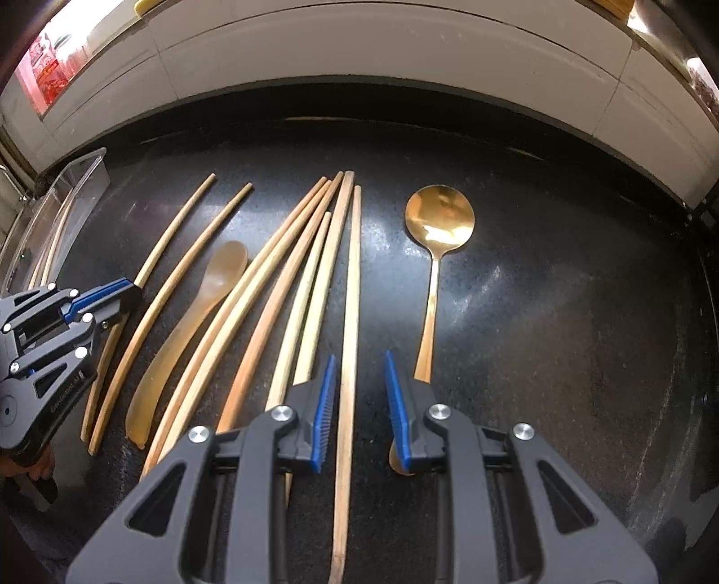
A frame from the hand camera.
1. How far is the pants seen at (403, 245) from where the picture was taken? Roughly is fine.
Can't see any pants
2. outermost chopstick visible?
Yes
3. How far off is point (362, 95) from whoever took this picture? Roughly is fine.
19 centimetres
